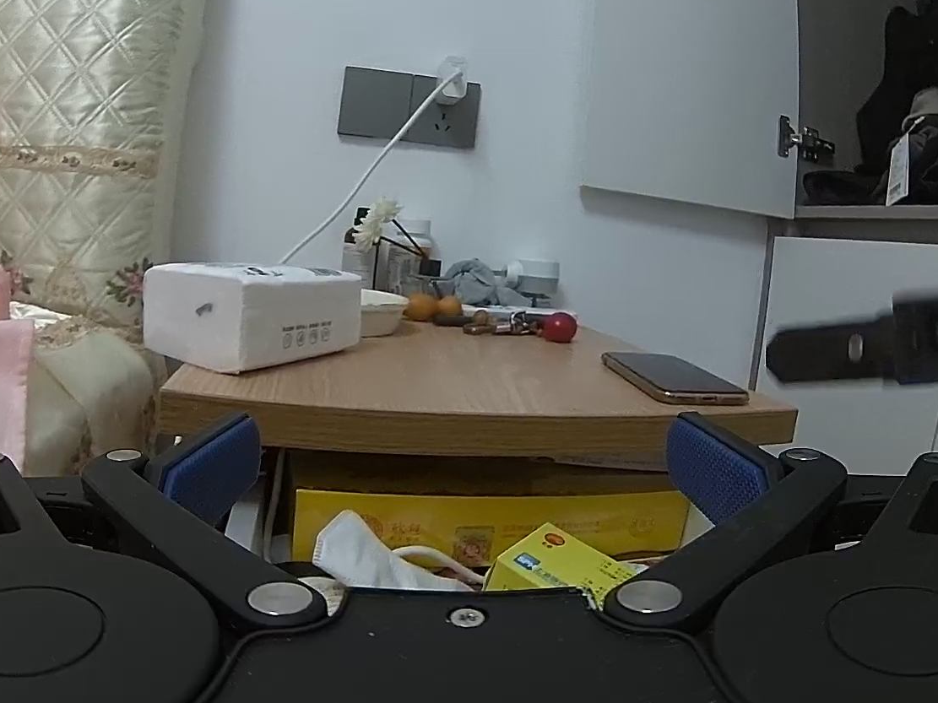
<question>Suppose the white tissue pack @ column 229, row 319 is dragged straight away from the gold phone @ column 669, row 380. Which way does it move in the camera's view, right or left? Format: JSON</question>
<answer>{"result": "left"}</answer>
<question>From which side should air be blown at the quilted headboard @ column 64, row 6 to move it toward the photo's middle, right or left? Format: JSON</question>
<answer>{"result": "left"}</answer>
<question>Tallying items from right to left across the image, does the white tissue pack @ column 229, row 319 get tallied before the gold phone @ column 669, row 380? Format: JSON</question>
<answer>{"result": "no"}</answer>
